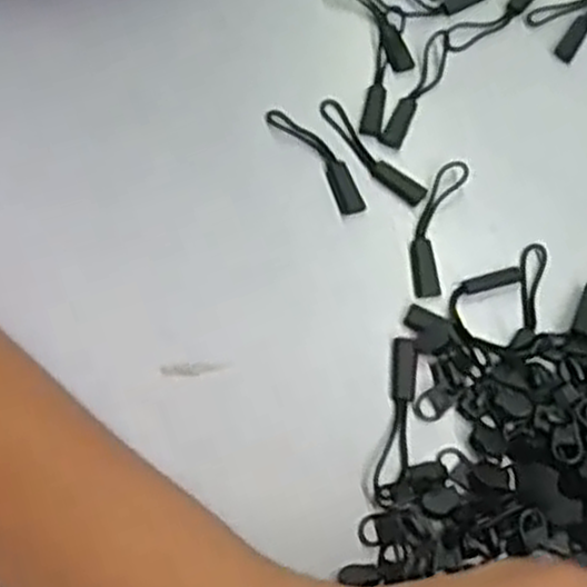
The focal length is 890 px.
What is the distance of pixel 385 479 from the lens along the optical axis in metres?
0.32

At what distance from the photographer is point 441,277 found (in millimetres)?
347

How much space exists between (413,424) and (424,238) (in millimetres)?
75

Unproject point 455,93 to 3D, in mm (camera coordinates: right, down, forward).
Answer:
(71, -88, 380)

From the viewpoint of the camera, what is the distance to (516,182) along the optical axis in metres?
0.36

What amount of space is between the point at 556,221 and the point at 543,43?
0.09 metres

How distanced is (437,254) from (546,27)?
12.8cm

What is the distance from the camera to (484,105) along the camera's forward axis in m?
0.38

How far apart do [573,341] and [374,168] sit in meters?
0.11

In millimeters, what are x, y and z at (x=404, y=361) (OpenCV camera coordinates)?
(42, 25, 333)

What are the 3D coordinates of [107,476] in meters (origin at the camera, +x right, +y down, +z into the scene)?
(-0.053, 0.052, 0.260)

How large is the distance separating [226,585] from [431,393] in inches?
4.71

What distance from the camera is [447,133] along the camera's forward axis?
0.37m

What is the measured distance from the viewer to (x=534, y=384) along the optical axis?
0.32 m

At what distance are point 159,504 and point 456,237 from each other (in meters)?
0.16

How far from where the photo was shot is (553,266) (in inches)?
13.67

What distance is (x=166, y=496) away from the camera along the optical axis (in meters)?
0.26

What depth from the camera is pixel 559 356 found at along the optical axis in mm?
331
